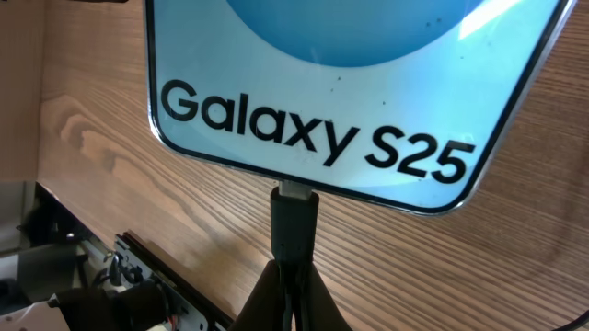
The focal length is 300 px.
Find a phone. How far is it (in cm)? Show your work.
Pixel: (351, 97)
Endpoints: (150, 107), (518, 107)
Apparent size = 518 - 150 = 368 px
Physical size: about 7.0 cm
Depth = focal length * physical size / apparent size = 300 * 7.0 / 368 = 5.7 cm
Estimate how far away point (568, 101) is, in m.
0.206
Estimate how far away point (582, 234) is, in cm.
20.6
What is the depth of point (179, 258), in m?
0.441
